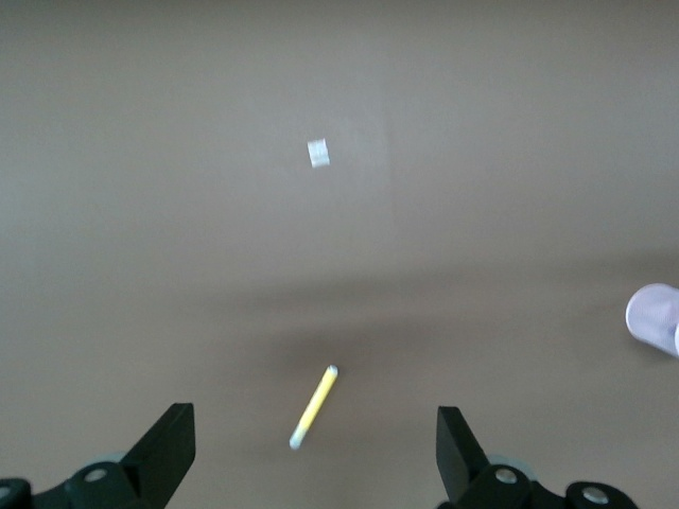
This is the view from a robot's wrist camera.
- Where along the depth axis is the spot at 263,189, counting from the camera? Report lengths in cm.
- 54.7 cm
- Estimate the distance that separates the spot at 178,250 and the spot at 263,189. Report lengths in cm.
- 14.4 cm
- Depth of the spot at 87,441 from the viewer? Report lengths in cm.
- 59.8 cm
- what depth is the spot at 523,380 at
Report lengths in cm.
- 58.6 cm
